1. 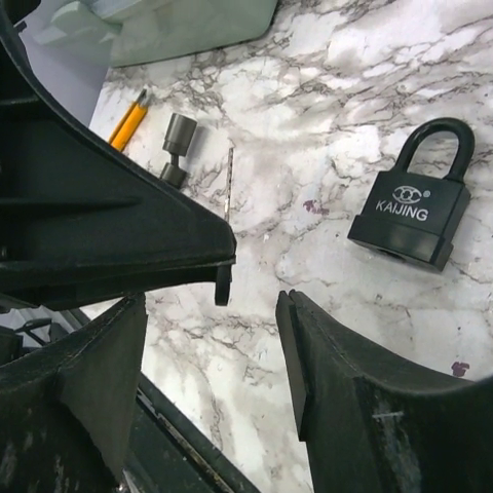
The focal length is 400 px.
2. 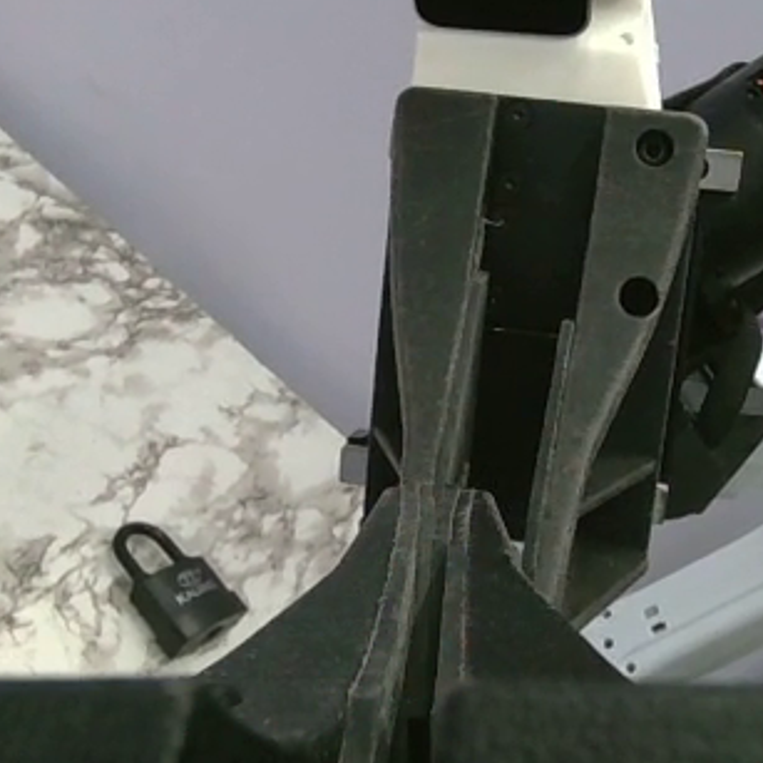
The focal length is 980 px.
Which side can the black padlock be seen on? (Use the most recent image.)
Left
